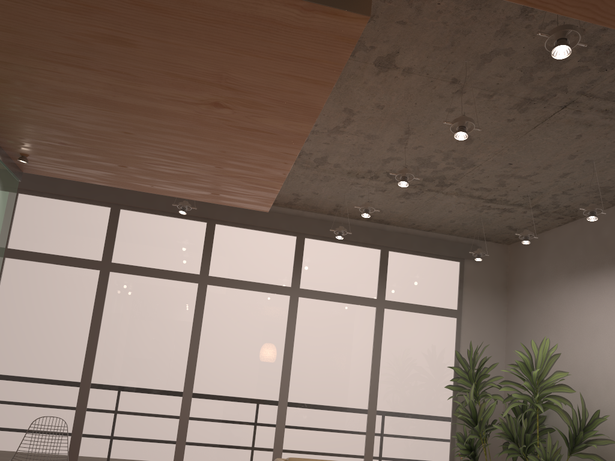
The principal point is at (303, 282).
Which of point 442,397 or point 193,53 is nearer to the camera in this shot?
point 193,53

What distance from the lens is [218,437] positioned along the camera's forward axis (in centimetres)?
556

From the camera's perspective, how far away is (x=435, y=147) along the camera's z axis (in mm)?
4167

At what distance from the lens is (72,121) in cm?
256

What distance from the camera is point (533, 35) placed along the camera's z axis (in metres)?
2.77

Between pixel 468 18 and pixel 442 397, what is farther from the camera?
pixel 442 397

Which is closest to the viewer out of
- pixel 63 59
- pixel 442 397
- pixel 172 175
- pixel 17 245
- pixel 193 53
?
pixel 193 53

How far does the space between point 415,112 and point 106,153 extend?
2064 millimetres

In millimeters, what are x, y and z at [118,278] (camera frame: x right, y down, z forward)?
(-1949, -39, 5584)

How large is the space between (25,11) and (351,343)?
477 centimetres

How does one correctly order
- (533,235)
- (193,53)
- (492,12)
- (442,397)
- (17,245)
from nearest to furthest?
(193,53)
(492,12)
(533,235)
(17,245)
(442,397)

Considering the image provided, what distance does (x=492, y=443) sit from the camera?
619 centimetres

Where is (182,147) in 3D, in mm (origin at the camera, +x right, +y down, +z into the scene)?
(-626, -692, 2734)

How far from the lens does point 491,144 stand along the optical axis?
158 inches

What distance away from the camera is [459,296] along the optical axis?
20.9ft

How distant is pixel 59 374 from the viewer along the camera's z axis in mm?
5325

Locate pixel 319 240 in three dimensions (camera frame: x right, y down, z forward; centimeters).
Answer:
(18, -48, 611)

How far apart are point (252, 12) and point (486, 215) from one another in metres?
4.49

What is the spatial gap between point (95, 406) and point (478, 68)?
15.1 feet

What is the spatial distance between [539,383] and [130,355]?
397 cm

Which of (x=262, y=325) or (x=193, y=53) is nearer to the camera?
(x=193, y=53)

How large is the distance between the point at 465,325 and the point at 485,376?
3.06ft

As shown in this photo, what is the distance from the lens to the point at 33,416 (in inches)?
206
